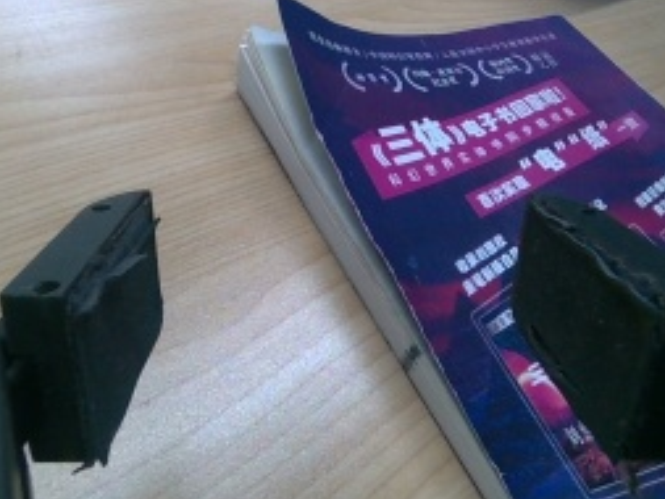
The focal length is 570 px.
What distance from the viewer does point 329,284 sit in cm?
18.1

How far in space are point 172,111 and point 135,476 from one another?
130 millimetres

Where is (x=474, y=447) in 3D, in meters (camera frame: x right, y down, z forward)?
(0.036, 0.051, 0.149)

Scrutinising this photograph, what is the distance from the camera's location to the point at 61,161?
0.185 metres

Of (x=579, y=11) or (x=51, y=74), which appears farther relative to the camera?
(x=579, y=11)

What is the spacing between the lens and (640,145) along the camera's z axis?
0.247 meters

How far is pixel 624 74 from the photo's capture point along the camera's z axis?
27.7 centimetres

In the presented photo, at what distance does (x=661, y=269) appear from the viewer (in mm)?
80

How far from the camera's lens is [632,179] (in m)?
0.232

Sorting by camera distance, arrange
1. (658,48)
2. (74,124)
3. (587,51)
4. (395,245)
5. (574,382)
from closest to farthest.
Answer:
1. (574,382)
2. (395,245)
3. (74,124)
4. (587,51)
5. (658,48)

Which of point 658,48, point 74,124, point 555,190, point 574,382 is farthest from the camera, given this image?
point 658,48

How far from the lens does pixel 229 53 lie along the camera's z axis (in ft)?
0.774

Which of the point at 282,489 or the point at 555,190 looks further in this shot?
the point at 555,190

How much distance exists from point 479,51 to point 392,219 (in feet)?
0.410

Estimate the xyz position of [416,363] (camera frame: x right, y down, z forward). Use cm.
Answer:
(2.3, 3.2, 16.1)

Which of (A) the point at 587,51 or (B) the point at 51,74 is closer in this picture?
(B) the point at 51,74

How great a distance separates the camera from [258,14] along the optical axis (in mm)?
257

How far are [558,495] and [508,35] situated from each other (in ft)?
0.688

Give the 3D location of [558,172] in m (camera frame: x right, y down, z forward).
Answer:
(0.087, -0.030, 0.224)

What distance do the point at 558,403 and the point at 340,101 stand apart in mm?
116

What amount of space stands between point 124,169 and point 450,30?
0.588ft

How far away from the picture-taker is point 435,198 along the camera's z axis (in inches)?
7.64

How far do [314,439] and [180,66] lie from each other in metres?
0.154
